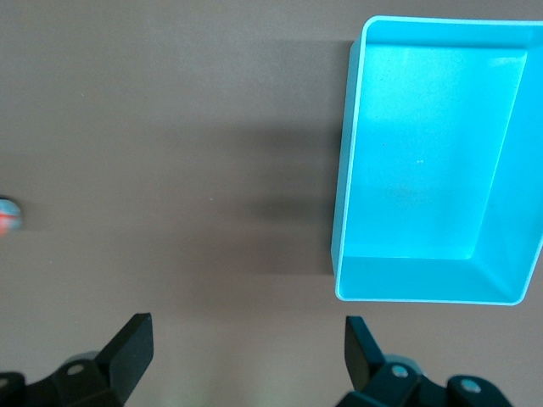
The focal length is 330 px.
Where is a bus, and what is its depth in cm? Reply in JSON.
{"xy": [7, 216], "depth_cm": 48.2}
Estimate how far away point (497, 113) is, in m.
0.434
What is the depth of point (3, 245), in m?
0.507
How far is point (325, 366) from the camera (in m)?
0.583
